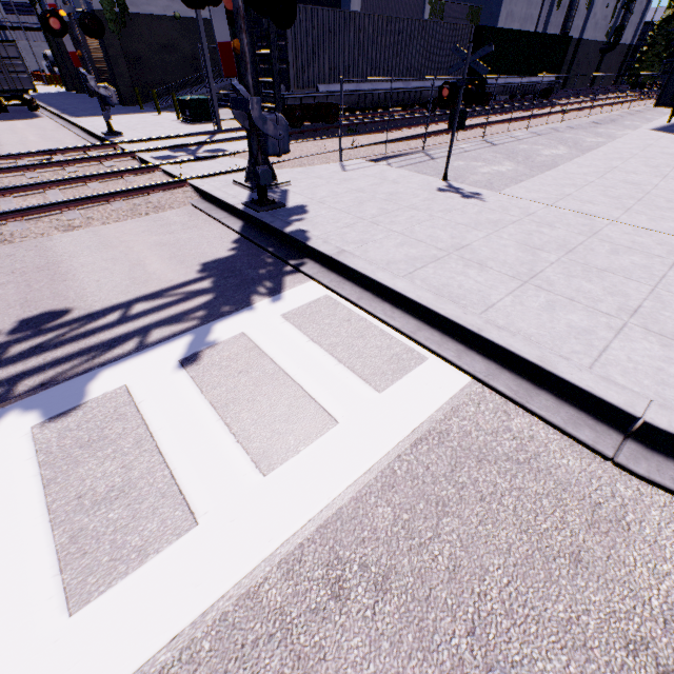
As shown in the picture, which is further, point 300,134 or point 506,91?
point 506,91

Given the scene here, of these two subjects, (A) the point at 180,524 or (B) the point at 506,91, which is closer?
(A) the point at 180,524

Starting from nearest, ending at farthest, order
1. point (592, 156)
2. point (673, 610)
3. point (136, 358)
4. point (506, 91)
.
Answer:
point (673, 610), point (136, 358), point (592, 156), point (506, 91)

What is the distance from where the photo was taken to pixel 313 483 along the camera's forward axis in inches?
109

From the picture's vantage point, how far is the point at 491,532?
98.0 inches

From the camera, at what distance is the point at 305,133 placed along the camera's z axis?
15.0m

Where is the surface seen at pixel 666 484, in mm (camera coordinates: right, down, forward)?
(2647, 1190, 2711)

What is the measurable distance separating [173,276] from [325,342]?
3.00m

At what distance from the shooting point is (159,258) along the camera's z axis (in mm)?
5938

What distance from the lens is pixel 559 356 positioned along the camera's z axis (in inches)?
140

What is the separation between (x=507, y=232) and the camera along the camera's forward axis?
6.27 meters

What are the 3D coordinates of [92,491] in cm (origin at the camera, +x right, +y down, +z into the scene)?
(-197, 124, 271)

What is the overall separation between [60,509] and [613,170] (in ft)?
46.5

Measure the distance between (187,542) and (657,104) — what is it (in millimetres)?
24515

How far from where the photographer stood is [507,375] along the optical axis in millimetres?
3648

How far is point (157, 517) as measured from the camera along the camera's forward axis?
2.56 metres

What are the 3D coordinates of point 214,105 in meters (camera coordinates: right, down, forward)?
(-5.43, -10.23, 14.91)

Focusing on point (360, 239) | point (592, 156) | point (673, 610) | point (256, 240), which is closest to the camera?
point (673, 610)

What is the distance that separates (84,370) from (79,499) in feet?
5.41

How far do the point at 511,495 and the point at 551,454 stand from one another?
623 millimetres

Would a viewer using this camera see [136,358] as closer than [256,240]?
Yes

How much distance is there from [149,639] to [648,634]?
301 centimetres

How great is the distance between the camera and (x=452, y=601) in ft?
7.11
